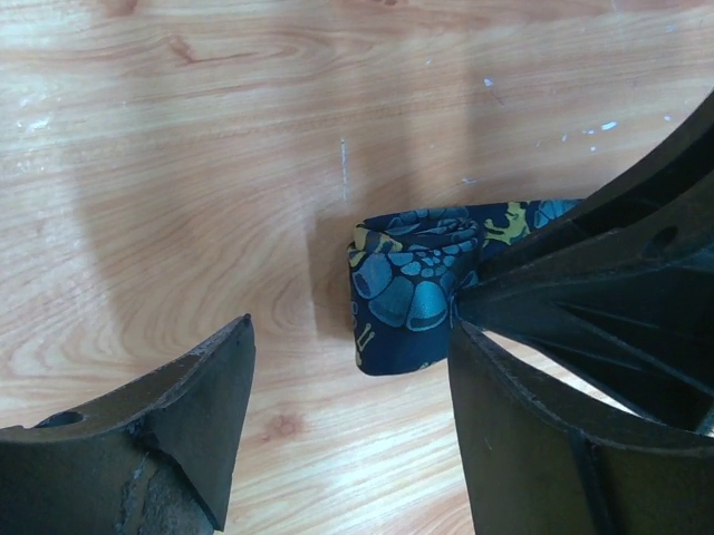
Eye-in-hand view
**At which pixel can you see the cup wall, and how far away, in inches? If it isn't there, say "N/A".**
N/A

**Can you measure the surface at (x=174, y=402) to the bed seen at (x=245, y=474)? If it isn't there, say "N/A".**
N/A

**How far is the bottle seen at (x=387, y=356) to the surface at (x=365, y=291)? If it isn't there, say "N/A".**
N/A

